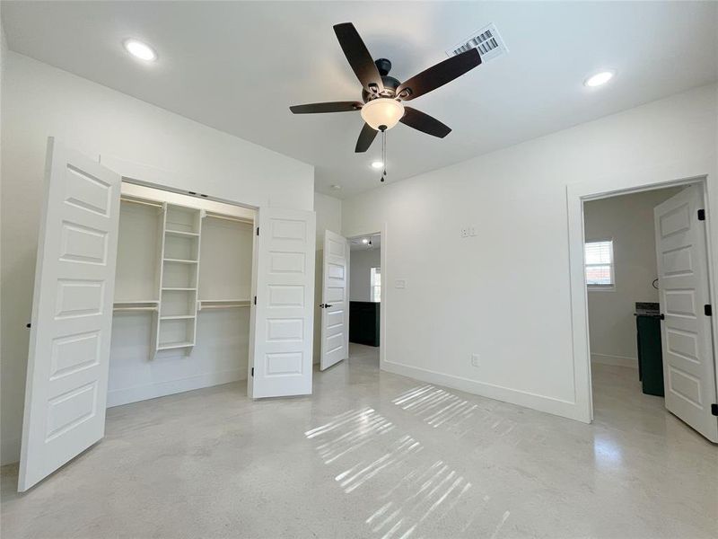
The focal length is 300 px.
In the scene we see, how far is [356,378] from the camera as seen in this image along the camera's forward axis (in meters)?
4.09

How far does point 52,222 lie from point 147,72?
1.34 metres

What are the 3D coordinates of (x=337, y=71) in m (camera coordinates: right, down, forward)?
(-0.16, -1.47, 2.23)

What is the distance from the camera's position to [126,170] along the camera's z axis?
2.56 metres

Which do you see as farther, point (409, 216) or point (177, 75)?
point (409, 216)

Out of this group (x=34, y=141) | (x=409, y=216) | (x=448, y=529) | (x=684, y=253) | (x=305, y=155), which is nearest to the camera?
(x=448, y=529)

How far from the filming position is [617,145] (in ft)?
8.96

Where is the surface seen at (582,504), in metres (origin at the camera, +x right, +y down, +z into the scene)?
(1.26, 1.32, 1.68)

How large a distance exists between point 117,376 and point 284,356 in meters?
1.66

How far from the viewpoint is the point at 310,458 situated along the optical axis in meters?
2.12

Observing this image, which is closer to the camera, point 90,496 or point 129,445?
point 90,496

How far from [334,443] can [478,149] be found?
3.39 metres

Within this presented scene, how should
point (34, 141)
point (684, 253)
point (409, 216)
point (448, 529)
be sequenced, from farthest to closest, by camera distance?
point (409, 216)
point (684, 253)
point (34, 141)
point (448, 529)

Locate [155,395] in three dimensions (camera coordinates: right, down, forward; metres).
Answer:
(-2.23, 1.38, 3.28)

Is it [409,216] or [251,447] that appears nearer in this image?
[251,447]

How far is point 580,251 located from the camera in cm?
288

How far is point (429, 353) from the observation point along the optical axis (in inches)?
158

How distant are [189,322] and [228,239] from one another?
115cm

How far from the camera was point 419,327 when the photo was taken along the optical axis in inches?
163

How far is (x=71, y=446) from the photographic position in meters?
2.01

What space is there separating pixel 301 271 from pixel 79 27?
249 cm

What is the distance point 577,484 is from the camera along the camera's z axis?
1.85 metres

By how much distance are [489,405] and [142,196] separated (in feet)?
14.2
